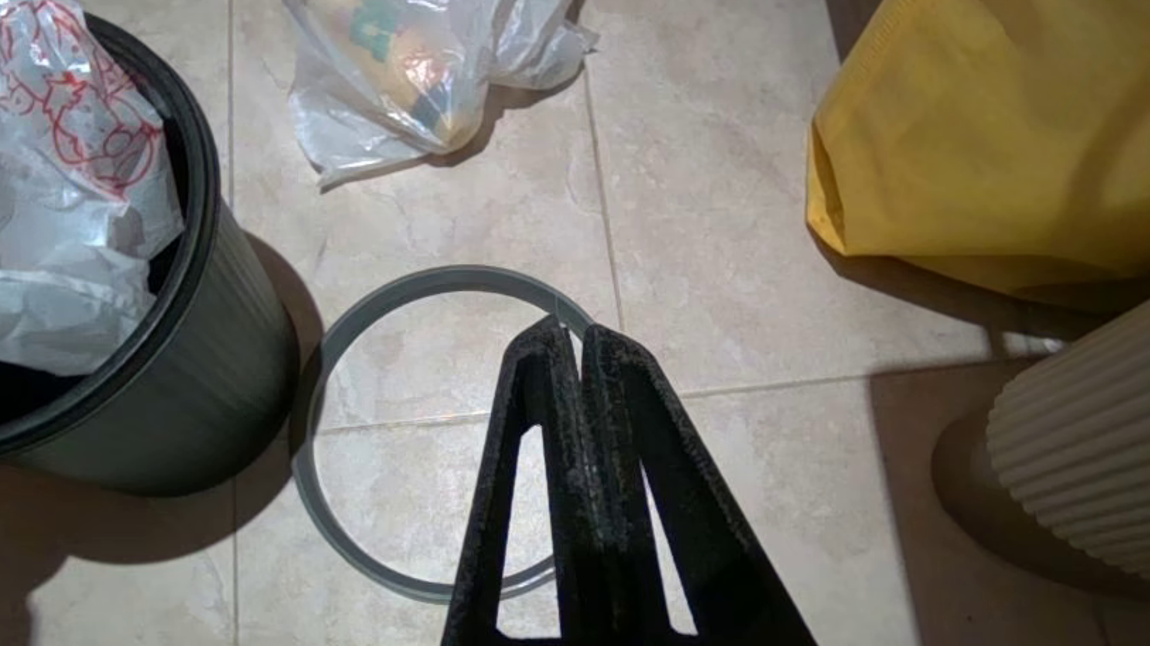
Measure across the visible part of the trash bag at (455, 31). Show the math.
Physical size ≈ 22.6 cm
Edge pixels: (299, 31), (586, 31)
Size in the image = 586 - 299 = 287 px
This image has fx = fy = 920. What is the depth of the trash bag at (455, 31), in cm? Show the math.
Distance = focal length · physical size / size in the image = 920 · 22.6 / 287 = 72.4 cm
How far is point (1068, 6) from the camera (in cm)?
46.5
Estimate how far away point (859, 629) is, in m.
0.628
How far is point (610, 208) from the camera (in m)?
0.721
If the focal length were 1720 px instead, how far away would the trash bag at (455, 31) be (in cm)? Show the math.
Distance = focal length · physical size / size in the image = 1720 · 22.6 / 287 = 135.4 cm
